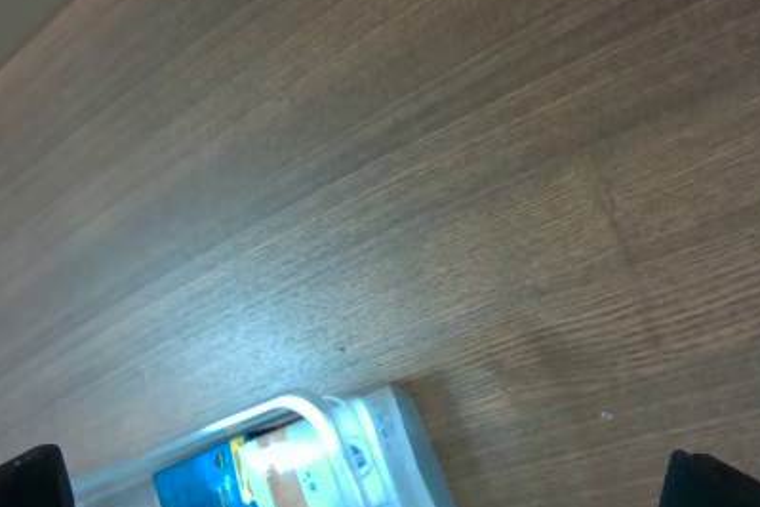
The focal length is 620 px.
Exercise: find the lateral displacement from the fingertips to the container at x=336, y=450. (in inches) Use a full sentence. Seen from the wrist camera, the container at x=336, y=450 is offset from the fingertips by 0.9 inches left.
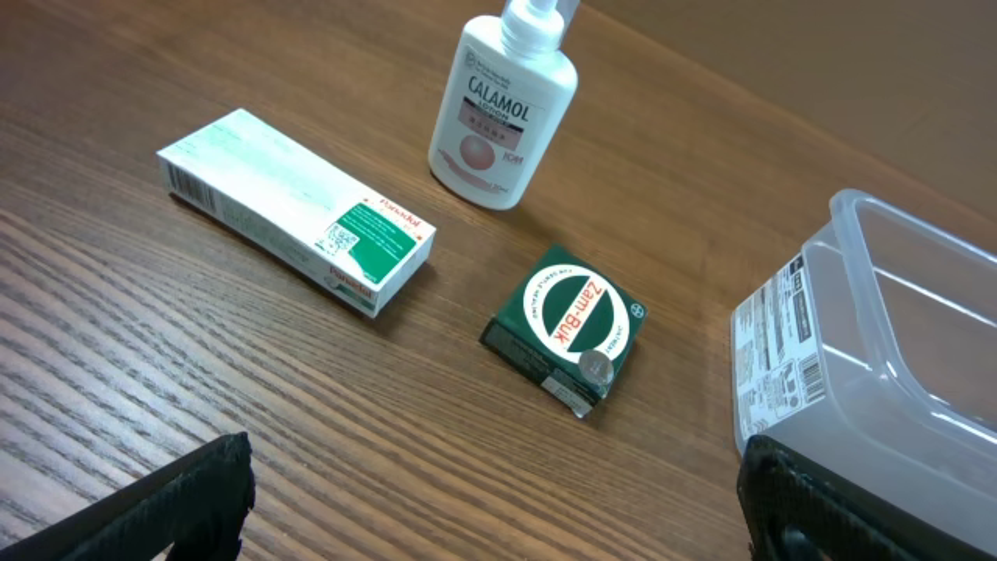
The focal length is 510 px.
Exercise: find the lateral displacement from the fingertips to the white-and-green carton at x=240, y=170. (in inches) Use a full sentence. Seen from the wrist camera, the white-and-green carton at x=240, y=170 is offset from the fingertips by 4.7 inches left.
